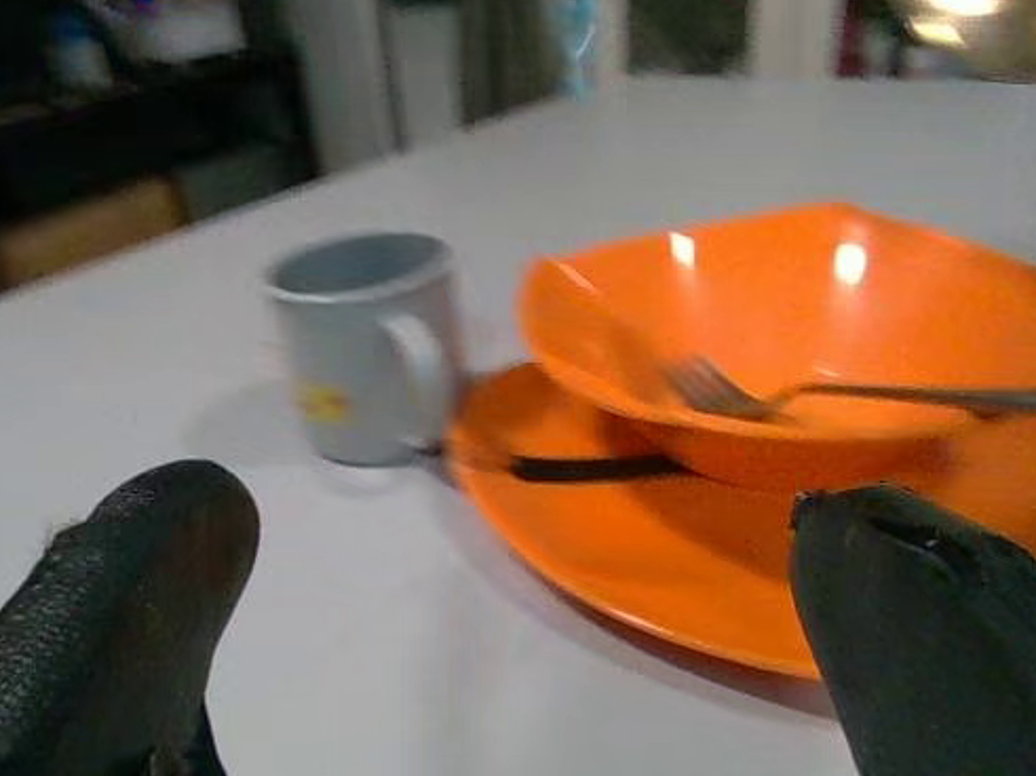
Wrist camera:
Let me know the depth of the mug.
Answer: Its depth is about 326 mm.
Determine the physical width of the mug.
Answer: Roughly 73 mm.
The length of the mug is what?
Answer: It's about 105 mm long.
